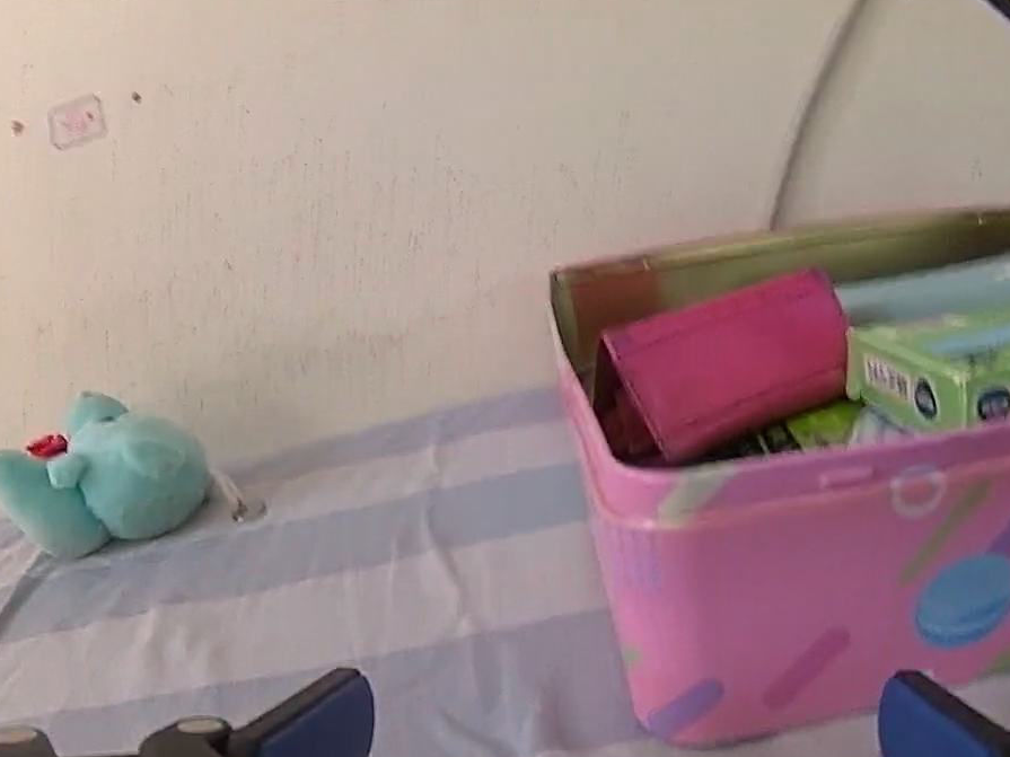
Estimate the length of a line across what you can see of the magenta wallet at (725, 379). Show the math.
True span ~ 4.8 cm
Endpoints: (701, 302), (742, 433)
Span in pixels = sqrt((742 - 701)**2 + (433 - 302)**2) = 137 px
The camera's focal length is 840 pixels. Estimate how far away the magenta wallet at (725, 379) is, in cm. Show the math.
Distance from the camera = focal length * true span / span in pixels = 840 * 4.8 / 137 = 29.4 cm
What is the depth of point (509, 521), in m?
0.303
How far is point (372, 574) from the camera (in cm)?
28.0
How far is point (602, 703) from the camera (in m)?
0.204
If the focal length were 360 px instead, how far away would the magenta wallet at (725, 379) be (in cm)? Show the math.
Distance from the camera = focal length * true span / span in pixels = 360 * 4.8 / 137 = 12.6 cm
